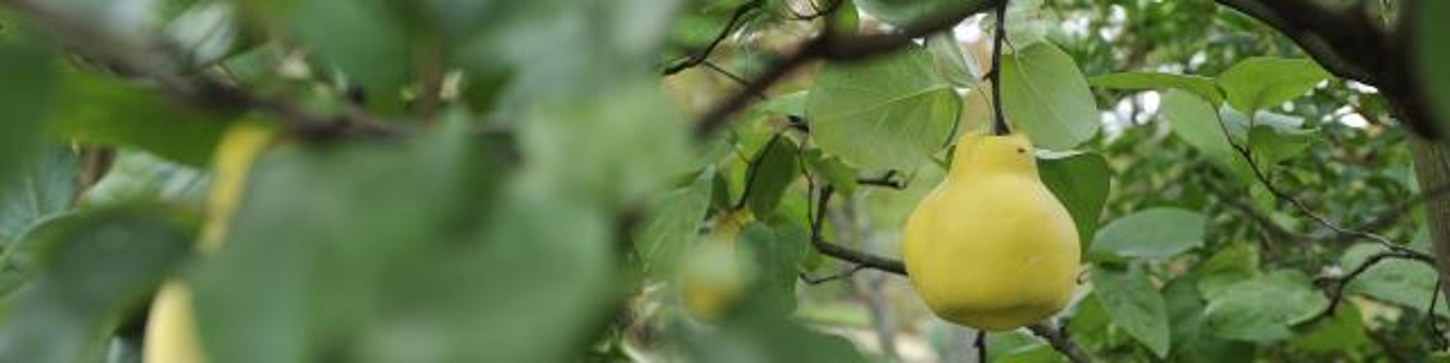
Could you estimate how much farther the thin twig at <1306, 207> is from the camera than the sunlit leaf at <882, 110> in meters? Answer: 0.34
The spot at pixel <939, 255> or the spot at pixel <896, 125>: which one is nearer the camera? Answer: spot at pixel <939, 255>
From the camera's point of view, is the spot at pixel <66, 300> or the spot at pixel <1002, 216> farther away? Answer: spot at pixel <1002, 216>
